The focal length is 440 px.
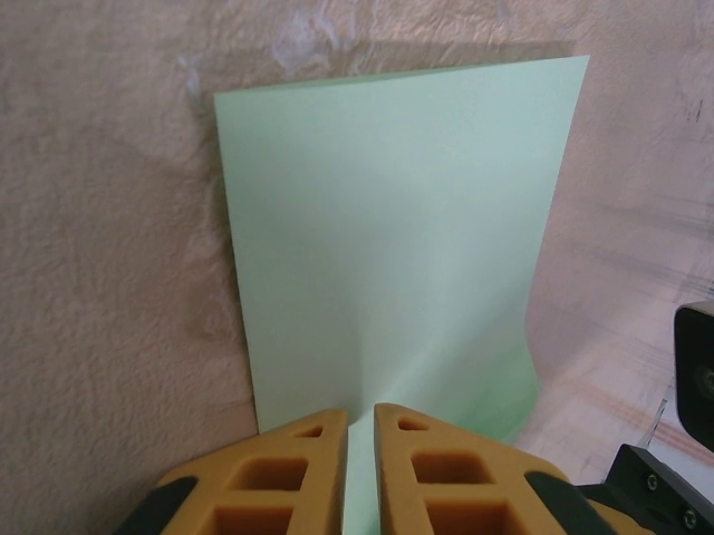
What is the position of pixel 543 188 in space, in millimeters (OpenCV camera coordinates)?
(54, -21, 121)

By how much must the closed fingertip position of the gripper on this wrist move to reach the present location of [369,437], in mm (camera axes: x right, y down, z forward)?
(3, 7, 9)

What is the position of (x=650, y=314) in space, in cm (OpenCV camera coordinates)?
(21.2, 3.6, 30.6)

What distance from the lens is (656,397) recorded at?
50.5 centimetres

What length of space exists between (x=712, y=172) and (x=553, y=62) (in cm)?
26.2

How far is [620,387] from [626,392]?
0.038 m

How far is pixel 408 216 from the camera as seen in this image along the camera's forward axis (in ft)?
0.277

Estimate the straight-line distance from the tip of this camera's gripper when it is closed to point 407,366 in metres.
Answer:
0.019

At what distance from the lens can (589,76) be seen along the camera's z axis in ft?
0.389

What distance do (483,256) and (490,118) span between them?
35mm

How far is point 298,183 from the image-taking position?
0.210 feet

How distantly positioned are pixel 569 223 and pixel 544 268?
18mm

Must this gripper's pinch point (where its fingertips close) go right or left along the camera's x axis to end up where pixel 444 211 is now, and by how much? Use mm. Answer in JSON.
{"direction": "right", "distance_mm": 19}

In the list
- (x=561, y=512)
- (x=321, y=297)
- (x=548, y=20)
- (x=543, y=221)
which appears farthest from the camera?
(x=543, y=221)

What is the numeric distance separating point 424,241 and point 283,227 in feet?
0.118

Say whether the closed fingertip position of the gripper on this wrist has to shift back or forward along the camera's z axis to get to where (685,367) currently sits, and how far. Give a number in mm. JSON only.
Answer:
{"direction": "forward", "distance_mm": 33}

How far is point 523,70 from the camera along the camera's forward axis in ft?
0.310

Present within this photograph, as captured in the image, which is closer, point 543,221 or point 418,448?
point 418,448

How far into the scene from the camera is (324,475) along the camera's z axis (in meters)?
0.064

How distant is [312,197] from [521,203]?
0.231 feet

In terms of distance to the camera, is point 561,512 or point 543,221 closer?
point 561,512

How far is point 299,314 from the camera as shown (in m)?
0.074

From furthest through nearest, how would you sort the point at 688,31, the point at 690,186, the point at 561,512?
the point at 690,186, the point at 688,31, the point at 561,512

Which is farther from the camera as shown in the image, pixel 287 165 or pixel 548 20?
pixel 548 20

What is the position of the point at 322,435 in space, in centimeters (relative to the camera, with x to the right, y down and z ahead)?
(-0.5, 3.0, 7.6)

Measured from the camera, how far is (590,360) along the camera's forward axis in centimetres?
22.9

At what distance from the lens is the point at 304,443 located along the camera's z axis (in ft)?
0.242
